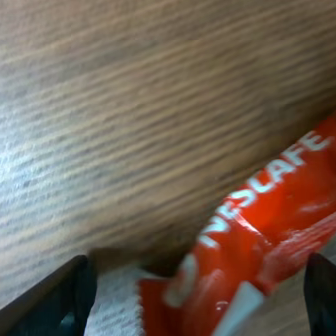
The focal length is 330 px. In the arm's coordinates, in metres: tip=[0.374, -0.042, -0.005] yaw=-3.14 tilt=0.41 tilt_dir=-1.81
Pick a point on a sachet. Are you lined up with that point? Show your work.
Sachet: pixel (329, 177)
Spot straight below the gripper: (196, 271)
Error right in the picture ≈ 0.038 m
Error up in the picture ≈ 0.028 m
Picture right, in the arm's axes = (cos(yaw), sin(yaw)) = (cos(-3.14), sin(-3.14)) = (-1.000, -0.002)
Picture up, in the arm's axes = (-sin(yaw), cos(yaw)) = (0.002, -1.000)
Move = error right * picture right + error up * picture up = 0.038 * (-1.000, -0.002) + 0.028 * (0.002, -1.000) = (-0.038, -0.028) m
Goal = tip + move = (0.374, -0.042) + (-0.038, -0.028) = (0.336, -0.070) m
Length of the move = sqrt((-0.038)^2 + (-0.028)^2) = 0.047 m
Lined up (within 0.02 m)? 0.047 >= 0.02, so no
